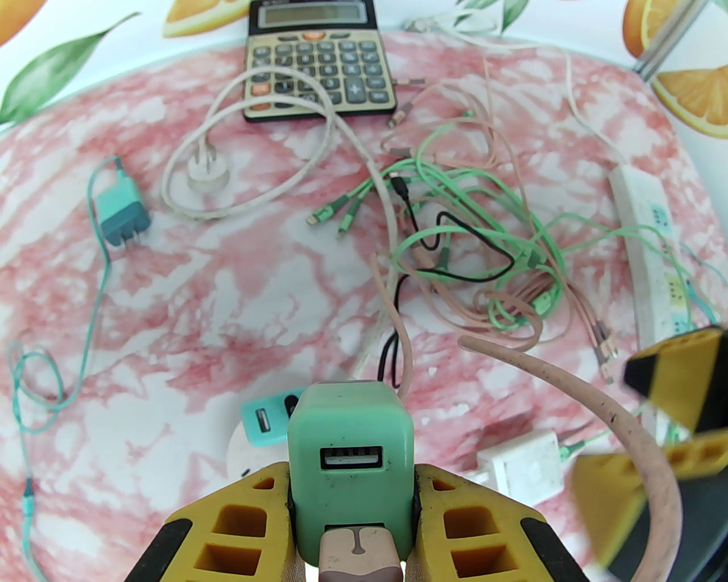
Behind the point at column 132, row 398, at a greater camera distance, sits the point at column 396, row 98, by 3 inches.
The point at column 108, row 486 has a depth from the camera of 9 inches.
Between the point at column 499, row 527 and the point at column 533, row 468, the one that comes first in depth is the point at column 499, row 527.
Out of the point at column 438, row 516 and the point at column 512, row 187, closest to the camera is the point at column 438, row 516.
